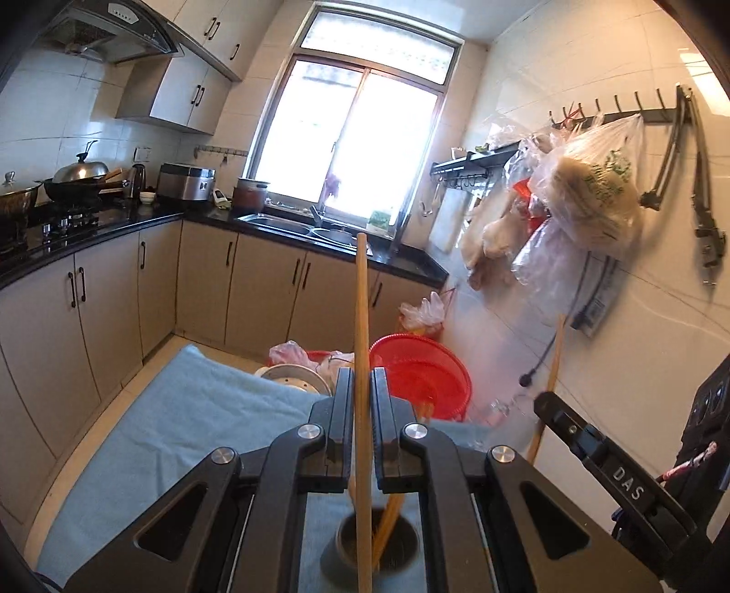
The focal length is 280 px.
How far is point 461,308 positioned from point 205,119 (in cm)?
187.8

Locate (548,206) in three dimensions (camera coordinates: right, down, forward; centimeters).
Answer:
(40.0, -20.9, 48.2)

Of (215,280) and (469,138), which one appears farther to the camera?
(469,138)

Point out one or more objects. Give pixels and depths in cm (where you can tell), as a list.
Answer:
- wooden chopstick (360, 319)
- blue-towelled bench (191, 419): 33.5 cm

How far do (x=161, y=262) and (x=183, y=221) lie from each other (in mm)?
252

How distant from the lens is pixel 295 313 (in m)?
1.428

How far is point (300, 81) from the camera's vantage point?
4.881 ft

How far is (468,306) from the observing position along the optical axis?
42.45 inches

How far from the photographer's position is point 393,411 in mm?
91

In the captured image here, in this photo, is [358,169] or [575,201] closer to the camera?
[575,201]

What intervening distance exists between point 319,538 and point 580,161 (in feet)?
2.348

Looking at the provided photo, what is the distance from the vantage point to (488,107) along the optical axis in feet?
4.073

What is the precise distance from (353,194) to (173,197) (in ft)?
3.732

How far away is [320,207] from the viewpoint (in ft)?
5.543

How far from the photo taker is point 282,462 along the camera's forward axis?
0.207 feet

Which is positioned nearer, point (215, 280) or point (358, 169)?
point (215, 280)

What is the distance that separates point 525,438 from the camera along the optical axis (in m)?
0.379

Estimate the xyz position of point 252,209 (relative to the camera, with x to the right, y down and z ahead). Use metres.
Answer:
(-0.678, -0.581, 1.556)
